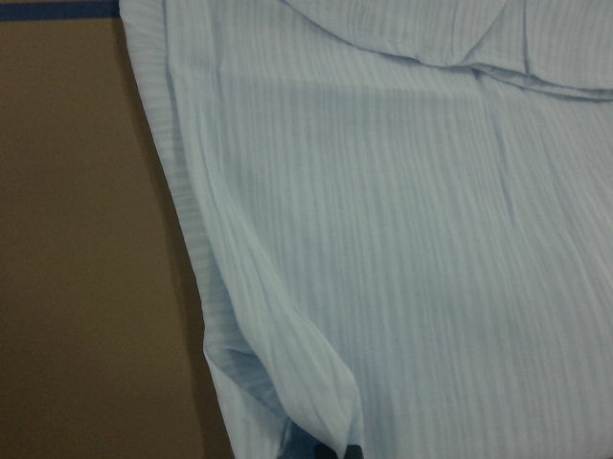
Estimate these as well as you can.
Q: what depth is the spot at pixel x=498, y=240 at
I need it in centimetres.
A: Depth: 20.8 centimetres.
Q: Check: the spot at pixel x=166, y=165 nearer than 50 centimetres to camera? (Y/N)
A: Y
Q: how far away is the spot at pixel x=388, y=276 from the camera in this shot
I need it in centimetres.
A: 19.7 centimetres.
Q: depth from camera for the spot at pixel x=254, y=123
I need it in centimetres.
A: About 20.5 centimetres from the camera.
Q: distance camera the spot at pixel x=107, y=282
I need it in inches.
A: Close to 7.1 inches.
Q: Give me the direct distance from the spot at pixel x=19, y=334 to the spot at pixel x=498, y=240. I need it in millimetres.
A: I get 207 millimetres.
